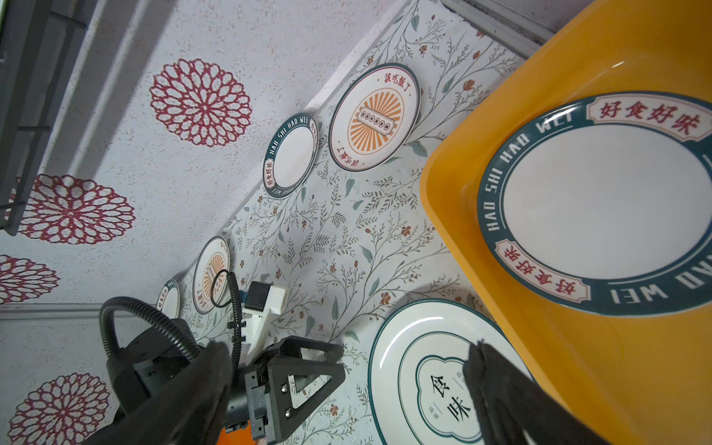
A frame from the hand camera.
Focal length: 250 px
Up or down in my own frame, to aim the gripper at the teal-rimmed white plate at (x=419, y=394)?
down
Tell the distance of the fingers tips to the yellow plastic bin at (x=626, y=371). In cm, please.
about 24.3 centimeters
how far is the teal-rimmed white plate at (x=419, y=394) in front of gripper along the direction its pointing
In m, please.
about 0.106 meters
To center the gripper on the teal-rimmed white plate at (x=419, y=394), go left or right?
right
